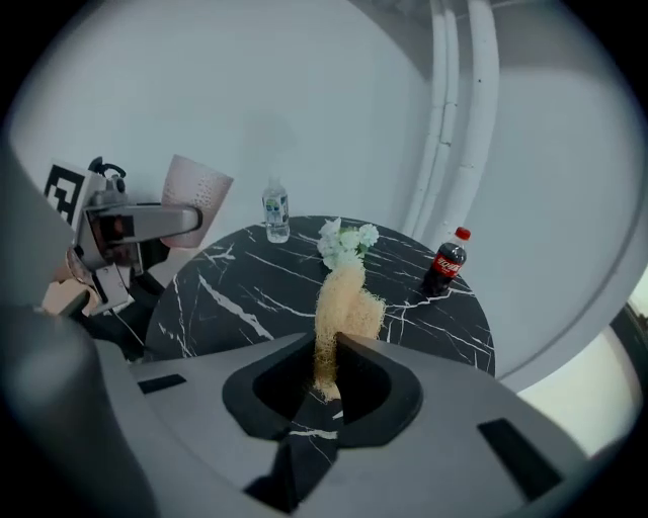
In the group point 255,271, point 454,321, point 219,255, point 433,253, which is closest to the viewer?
point 454,321

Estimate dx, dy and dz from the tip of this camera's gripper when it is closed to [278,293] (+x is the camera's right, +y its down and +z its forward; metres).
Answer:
(-0.089, 0.019, 0.191)

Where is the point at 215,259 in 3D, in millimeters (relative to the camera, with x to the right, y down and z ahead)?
(-312, 4, 374)

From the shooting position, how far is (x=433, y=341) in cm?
21.8

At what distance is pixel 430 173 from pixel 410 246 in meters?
0.314

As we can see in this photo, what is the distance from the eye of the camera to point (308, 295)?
299 mm

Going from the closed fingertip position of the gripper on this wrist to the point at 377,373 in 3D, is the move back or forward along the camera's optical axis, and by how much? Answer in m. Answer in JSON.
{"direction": "back", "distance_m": 0.044}

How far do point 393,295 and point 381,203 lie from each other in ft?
2.347

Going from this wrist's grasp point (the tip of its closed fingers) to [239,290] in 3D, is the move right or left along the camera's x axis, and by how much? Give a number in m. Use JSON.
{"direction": "left", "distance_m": 0.176}

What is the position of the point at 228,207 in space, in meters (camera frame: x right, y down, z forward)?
(-0.506, -0.261, 0.691)

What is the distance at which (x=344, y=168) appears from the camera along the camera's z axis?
0.714 metres

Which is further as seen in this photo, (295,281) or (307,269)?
(307,269)

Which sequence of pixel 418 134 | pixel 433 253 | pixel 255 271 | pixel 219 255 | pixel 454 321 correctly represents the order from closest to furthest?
1. pixel 454 321
2. pixel 255 271
3. pixel 219 255
4. pixel 433 253
5. pixel 418 134

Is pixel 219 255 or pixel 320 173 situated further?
pixel 320 173

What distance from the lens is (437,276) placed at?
282 mm

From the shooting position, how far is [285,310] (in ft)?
0.878

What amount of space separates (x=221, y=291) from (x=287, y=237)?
0.806 ft

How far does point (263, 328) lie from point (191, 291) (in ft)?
0.676

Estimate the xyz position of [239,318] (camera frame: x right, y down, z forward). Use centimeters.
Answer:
(-15.6, 10.8, 24.3)

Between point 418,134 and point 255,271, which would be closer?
point 255,271

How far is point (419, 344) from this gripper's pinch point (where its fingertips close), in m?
0.221

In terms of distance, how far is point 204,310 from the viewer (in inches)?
9.58

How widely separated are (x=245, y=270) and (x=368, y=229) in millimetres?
302

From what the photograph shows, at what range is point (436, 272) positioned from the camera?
283 millimetres

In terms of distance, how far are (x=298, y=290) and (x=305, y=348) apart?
0.225 m

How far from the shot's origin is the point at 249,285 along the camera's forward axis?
309 mm

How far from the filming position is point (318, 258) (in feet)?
1.322
